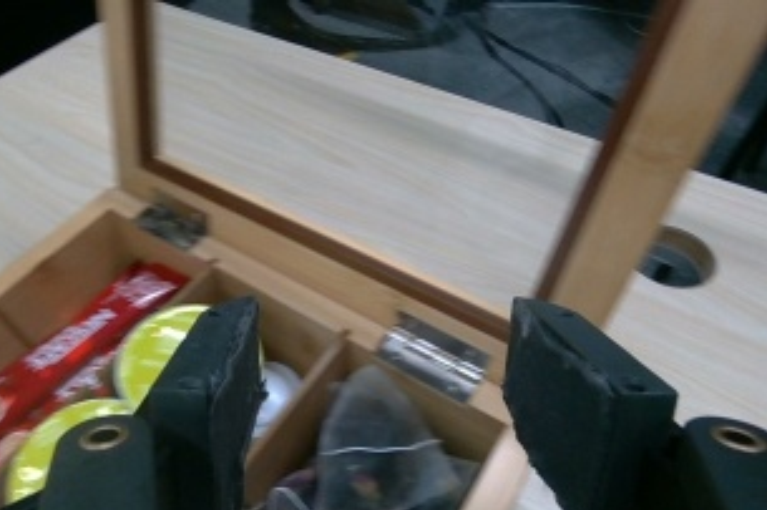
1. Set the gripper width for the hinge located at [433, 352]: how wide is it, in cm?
Looks like 1.9 cm.
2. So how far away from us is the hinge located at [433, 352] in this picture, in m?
Looks like 0.204 m.
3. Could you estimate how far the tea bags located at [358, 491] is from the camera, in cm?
18.5 cm, roughly.
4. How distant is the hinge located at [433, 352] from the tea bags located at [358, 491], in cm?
Just about 5.7 cm.
